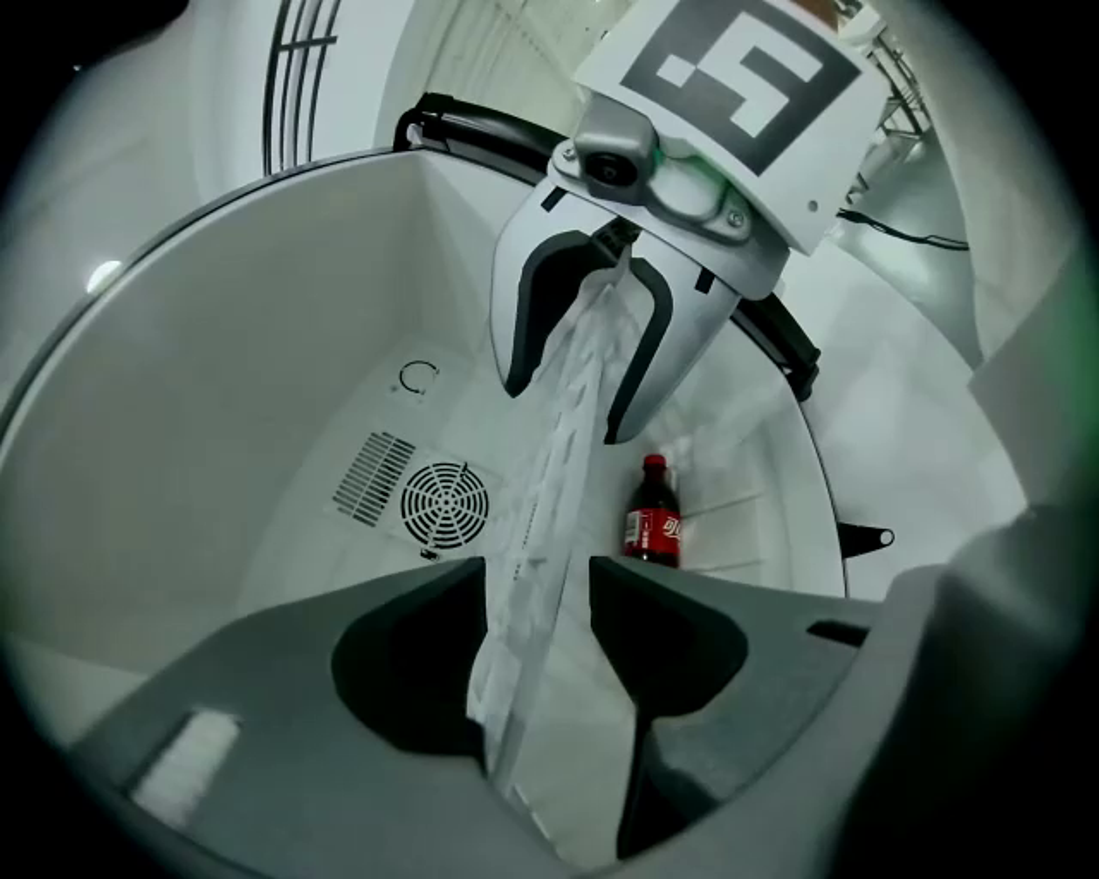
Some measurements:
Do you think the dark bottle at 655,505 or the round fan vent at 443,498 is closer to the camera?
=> round fan vent
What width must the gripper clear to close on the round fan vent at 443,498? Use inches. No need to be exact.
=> 3
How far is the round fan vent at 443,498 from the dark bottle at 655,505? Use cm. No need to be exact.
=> 22
